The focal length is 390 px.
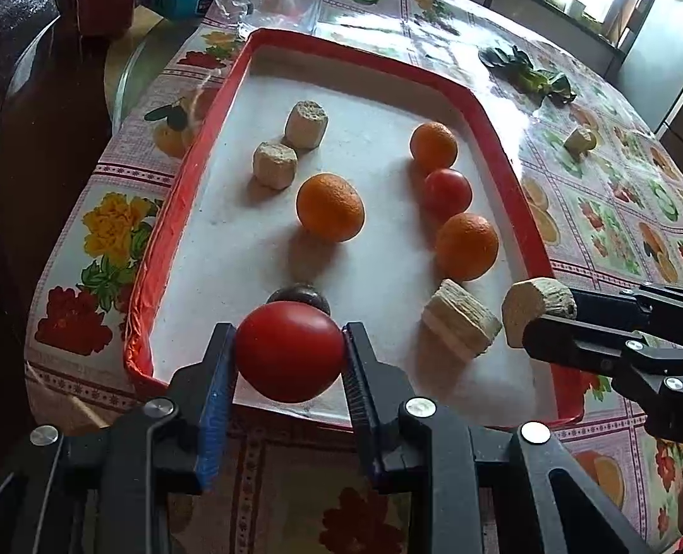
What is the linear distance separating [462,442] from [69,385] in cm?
15.5

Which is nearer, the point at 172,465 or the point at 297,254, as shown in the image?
the point at 172,465

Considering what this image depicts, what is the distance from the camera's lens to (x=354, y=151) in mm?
258

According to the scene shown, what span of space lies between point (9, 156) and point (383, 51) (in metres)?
0.39

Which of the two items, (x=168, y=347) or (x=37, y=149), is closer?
(x=168, y=347)

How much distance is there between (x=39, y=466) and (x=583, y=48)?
2.20 metres

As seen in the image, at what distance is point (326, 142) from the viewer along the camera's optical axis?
0.25 meters

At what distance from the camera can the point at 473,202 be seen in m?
0.27

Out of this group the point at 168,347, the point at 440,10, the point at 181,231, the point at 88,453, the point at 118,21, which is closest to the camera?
the point at 88,453

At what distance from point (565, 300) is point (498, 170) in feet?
0.50

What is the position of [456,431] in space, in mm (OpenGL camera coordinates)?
(25, -34, -77)

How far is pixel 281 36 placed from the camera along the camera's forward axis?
28.2cm

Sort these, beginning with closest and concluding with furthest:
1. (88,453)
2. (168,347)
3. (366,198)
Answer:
(88,453) < (168,347) < (366,198)

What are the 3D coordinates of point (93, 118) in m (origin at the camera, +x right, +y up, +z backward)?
(-0.196, 0.124, -0.245)

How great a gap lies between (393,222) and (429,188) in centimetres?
3.2

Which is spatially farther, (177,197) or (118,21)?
(118,21)

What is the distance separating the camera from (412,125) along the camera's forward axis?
0.30m

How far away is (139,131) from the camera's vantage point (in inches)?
8.29

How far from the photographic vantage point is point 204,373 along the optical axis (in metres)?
0.09

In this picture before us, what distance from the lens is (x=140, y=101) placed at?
22.9 centimetres

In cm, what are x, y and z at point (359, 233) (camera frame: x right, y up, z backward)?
(1.0, 2.4, -21.5)

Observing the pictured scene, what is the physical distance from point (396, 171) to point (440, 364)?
0.14 meters

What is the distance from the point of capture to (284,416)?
0.12m
